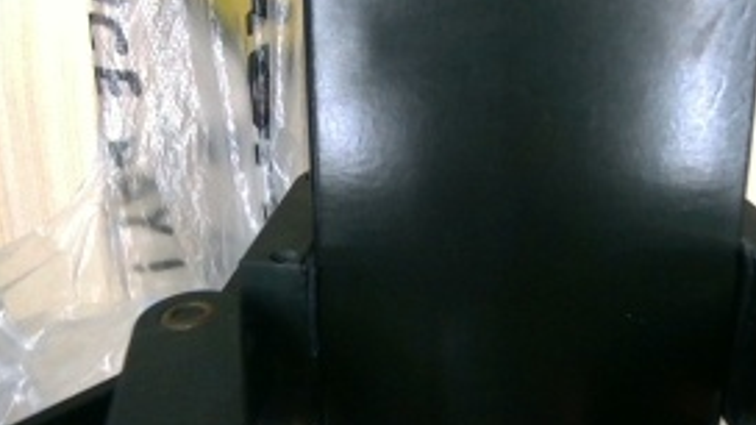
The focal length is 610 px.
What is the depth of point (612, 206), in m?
0.07
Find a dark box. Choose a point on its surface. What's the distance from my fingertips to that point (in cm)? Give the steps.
Where the fingertips would meet: at (499, 215), depth ≈ 11.2 cm
Dark box: at (546, 87), depth ≈ 7.2 cm
Ahead = object depth - fingertip depth = 7.2 - 11.2 = -4.0 cm
Right of the fingertips ≈ 0.2 cm
Down from the fingertips ≈ -1.8 cm
Total distance = √(ahead² + right² + down²) = √((-4.0)² + 0.2² + (-1.8)²) = 4.4 cm
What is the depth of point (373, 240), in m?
0.07
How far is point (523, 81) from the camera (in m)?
0.07
